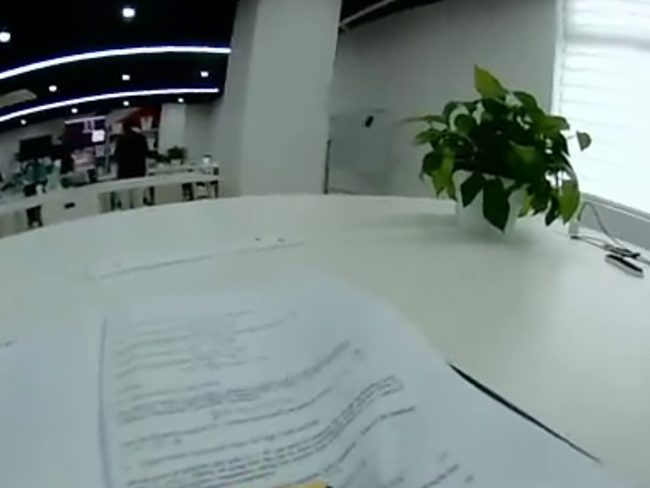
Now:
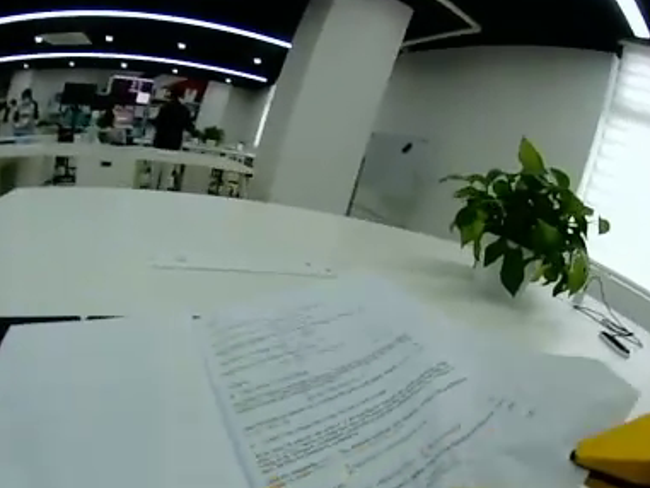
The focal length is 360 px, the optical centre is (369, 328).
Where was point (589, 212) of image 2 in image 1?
[565, 127]
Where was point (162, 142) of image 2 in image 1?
[126, 173]
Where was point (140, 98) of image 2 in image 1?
[96, 136]
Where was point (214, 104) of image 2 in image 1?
[172, 126]
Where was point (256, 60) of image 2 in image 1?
[203, 73]
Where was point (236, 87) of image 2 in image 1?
[191, 105]
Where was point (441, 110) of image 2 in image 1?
[394, 77]
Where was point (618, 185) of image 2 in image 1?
[588, 110]
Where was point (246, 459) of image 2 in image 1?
[121, 481]
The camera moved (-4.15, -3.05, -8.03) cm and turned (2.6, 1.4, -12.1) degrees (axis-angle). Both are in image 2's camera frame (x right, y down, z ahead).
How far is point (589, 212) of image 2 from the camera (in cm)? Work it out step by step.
Same point in image 1: (565, 127)
Lens distortion: too large to triangulate
Depth ≈ 69.1 cm
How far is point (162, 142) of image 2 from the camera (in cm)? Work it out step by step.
Same point in image 1: (126, 173)
Lens distortion: too large to triangulate
Depth ≈ 332.7 cm
